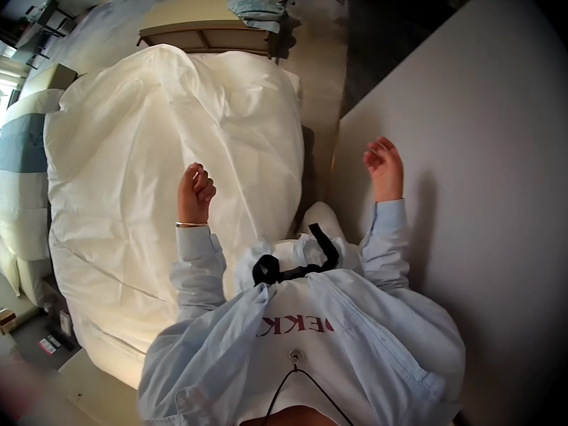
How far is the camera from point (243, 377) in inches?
6.37

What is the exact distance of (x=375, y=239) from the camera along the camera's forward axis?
1.267 ft

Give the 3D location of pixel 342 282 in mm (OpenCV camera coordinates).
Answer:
(89, 105, 308)

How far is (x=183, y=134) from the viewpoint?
0.637 m

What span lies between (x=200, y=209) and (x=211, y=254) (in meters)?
0.084

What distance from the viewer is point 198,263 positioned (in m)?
0.348

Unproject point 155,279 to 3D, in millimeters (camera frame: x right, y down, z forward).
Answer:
(-522, 276, 750)

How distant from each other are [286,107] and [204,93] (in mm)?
255

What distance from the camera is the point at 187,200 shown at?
13.73 inches

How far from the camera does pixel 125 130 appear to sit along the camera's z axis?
2.039ft

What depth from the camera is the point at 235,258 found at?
0.720 m

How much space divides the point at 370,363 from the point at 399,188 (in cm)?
30.7

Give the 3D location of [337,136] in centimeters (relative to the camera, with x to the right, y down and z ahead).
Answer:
(35.0, -49.3, 132.1)

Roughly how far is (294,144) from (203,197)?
0.374m

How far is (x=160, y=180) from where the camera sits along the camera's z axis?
0.654 meters

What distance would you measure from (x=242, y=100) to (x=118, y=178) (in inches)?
22.04

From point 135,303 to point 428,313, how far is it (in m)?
1.061

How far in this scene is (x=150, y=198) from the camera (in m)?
0.662
